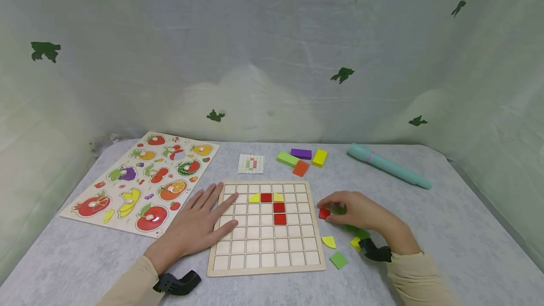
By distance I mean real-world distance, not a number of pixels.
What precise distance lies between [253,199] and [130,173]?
31.5 cm

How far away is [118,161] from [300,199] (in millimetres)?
477

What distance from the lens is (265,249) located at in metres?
0.404

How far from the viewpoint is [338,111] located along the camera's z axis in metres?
0.571

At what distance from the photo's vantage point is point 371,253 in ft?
1.243

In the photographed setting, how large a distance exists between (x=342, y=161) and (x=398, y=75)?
11.06 inches

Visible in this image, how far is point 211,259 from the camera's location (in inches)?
15.14

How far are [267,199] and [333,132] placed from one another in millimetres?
318

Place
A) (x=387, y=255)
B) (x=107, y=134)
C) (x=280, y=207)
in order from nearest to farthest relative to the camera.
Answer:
(x=387, y=255)
(x=280, y=207)
(x=107, y=134)

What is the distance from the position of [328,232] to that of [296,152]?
25.2cm

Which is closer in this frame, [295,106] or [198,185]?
[198,185]

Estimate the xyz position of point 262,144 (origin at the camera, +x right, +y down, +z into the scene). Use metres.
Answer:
(-0.052, -0.028, 0.617)

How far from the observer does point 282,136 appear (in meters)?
0.647

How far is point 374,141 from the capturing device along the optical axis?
693 millimetres

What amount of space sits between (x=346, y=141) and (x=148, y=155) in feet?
1.932

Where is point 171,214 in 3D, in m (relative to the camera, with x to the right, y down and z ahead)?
(-0.233, 0.147, 0.436)

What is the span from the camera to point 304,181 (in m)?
0.535

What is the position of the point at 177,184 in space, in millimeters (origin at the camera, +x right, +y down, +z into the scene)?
(-248, 85, 493)

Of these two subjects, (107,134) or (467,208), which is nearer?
(467,208)

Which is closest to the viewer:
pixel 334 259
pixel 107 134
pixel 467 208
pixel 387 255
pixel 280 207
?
pixel 387 255

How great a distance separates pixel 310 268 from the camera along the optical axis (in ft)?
1.272

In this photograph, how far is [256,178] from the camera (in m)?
0.530

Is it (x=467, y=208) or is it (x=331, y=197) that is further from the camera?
(x=467, y=208)
